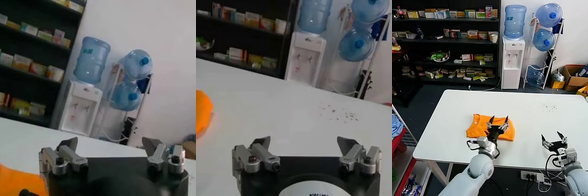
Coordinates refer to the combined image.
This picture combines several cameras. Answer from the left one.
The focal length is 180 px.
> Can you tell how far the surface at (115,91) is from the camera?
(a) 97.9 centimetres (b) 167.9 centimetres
(b) 167.9 centimetres
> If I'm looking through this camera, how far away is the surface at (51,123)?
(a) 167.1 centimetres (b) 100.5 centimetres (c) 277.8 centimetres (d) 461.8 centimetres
(a) 167.1 centimetres
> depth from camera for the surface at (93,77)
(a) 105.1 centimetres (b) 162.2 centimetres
(b) 162.2 centimetres
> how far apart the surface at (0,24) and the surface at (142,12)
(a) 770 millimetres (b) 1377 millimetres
(b) 1377 millimetres
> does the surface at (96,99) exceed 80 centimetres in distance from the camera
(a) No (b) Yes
(b) Yes
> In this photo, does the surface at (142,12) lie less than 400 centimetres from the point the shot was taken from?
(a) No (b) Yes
(b) Yes
